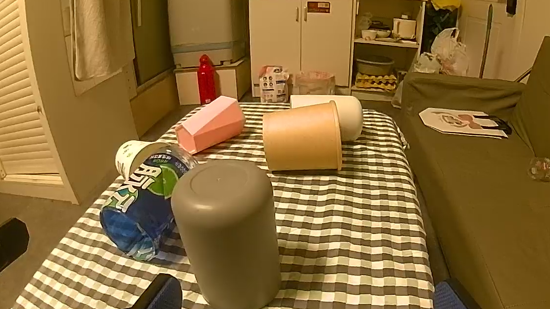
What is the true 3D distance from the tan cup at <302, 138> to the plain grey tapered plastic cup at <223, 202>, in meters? 0.184 meters
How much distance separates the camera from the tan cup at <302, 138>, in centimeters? 33.8 centimeters
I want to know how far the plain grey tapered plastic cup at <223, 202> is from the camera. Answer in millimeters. 172 millimeters
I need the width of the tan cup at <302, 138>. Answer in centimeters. 8.7 centimeters
